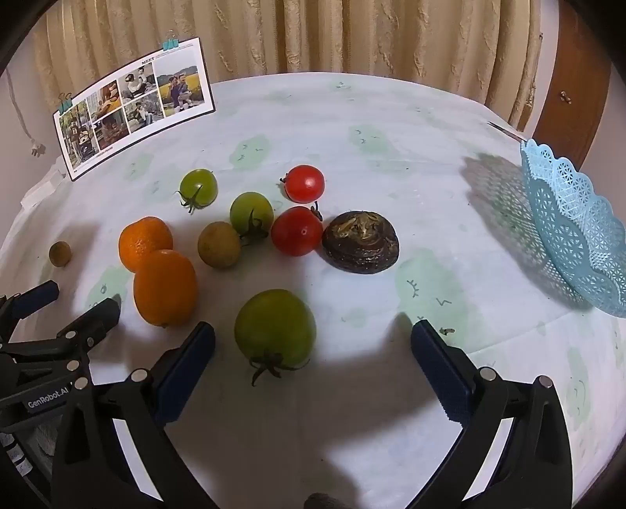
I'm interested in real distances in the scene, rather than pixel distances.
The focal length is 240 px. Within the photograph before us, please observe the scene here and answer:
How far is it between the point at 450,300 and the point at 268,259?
0.109 m

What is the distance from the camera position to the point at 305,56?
577 mm

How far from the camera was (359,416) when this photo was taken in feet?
0.292

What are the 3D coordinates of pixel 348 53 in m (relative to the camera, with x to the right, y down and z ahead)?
(0.126, -0.661, 0.568)

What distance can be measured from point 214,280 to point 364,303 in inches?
3.36

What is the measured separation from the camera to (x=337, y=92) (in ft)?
1.078

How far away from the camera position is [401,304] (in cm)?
12.1

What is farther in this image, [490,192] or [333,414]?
[490,192]

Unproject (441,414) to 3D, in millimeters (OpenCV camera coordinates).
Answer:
(63, 76, 84)

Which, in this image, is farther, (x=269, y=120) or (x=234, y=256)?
(x=269, y=120)

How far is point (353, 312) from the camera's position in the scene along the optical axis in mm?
120

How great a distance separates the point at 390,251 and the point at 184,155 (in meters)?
0.240

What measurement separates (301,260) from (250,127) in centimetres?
20.8

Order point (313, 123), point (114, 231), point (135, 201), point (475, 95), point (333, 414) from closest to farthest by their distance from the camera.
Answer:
1. point (333, 414)
2. point (114, 231)
3. point (135, 201)
4. point (313, 123)
5. point (475, 95)

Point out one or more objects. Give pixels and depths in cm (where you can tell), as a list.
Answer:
- large green tomato (275, 327): 8.8 cm
- brown round fruit (218, 245): 12.3 cm
- dark wrinkled fruit (360, 242): 11.9 cm
- wooden cabinet (575, 86)
- blue lace basket (575, 227)

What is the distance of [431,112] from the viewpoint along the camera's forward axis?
296 millimetres

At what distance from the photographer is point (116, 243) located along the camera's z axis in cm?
15.5

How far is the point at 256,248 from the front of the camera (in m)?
0.146
